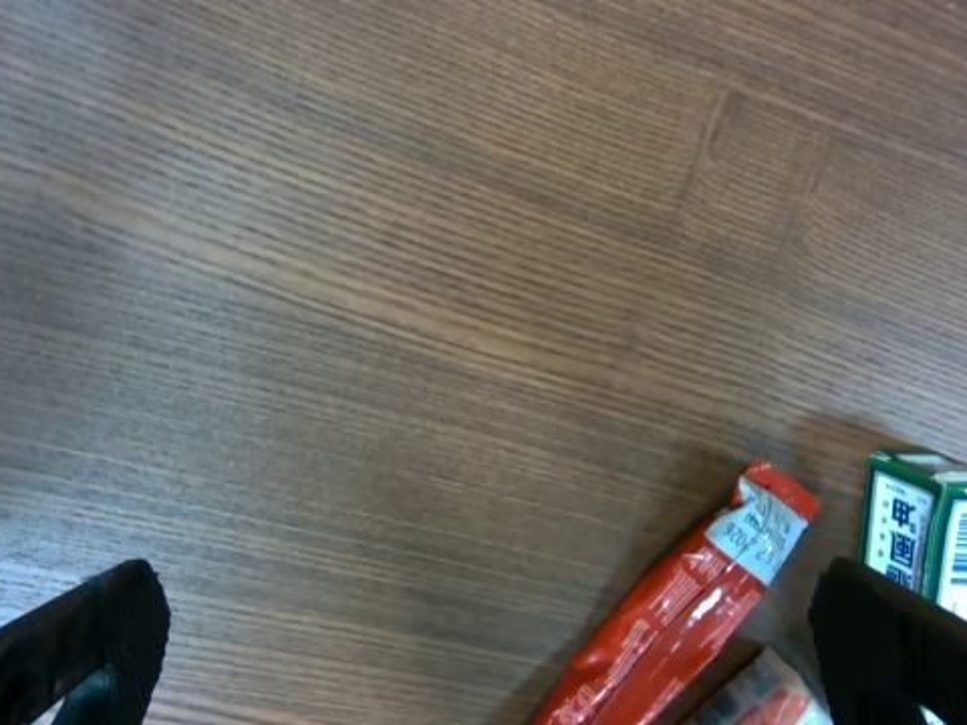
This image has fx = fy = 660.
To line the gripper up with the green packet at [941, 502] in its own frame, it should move 128 millimeters to the right and 45 millimeters down.
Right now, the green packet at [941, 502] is 157 millimeters from the gripper tips.
